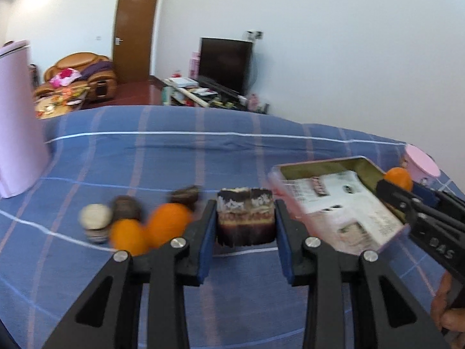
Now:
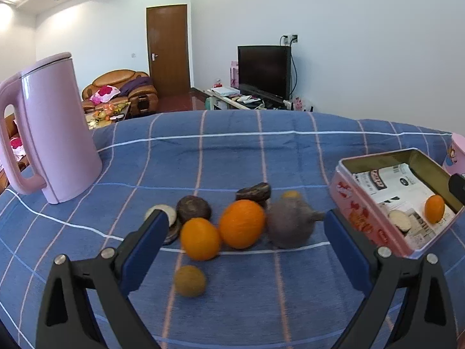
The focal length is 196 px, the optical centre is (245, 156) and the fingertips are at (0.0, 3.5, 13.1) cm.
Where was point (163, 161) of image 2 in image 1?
[105, 157]
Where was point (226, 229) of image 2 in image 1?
[154, 232]
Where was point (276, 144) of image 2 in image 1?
[215, 145]
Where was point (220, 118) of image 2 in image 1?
[164, 115]
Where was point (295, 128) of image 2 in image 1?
[237, 130]
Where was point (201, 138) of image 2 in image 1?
[144, 135]
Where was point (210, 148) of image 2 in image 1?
[151, 145]
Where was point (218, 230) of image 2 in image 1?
[147, 232]
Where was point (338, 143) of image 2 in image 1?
[281, 147]
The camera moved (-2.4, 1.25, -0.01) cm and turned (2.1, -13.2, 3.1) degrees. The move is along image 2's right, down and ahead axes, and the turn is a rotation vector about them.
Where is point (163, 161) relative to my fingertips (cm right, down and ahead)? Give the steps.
Same point in image 1: (105, 157)
Lens distortion: too large to triangulate
Depth ~ 28.3 cm
Right of the camera ~ -12.6 cm
Down from the camera ~ 0.8 cm
Offset = (right, down, depth) - fingertips = (-12.6, 0.8, 28.3) - (0.0, 3.5, 13.1) = (-12.6, -2.7, 15.2) cm
Between the fingers? no
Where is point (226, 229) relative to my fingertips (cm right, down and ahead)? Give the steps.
Same point in image 1: (154, 232)
Lens distortion: too large to triangulate
Depth ~ 16.1 cm
Right of the camera ~ -1.7 cm
Down from the camera ~ 6.4 cm
Offset = (right, down, depth) - fingertips = (-1.7, 6.4, 16.1) - (0.0, 3.5, 13.1) = (-1.7, 2.9, 3.0) cm
Between the fingers? no
